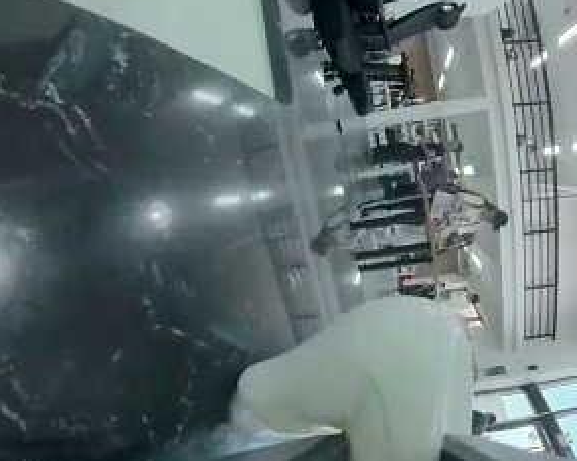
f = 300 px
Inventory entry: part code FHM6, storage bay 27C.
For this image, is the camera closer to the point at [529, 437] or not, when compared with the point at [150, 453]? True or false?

false

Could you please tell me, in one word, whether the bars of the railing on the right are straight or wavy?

Straight

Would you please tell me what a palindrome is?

A palindrome is a word or phrase that reads the same forwards and backwards, such as "level".

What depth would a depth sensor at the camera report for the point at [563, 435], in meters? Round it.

3.0 m

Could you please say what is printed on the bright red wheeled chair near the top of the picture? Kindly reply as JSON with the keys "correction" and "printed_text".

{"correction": "The wheeled chair near the top is black, not bright red.", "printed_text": null}

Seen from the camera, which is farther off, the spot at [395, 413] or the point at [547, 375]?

the point at [547, 375]

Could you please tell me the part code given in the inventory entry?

The part code is FHM6.

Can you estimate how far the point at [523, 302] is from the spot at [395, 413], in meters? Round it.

7.1 m

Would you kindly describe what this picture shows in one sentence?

It is a sideways view across a shiny dark surface with pale streaks, with a smooth whitish object close to the camera and a bright indoor space with a black wheeled chair, people and a railing beyond.

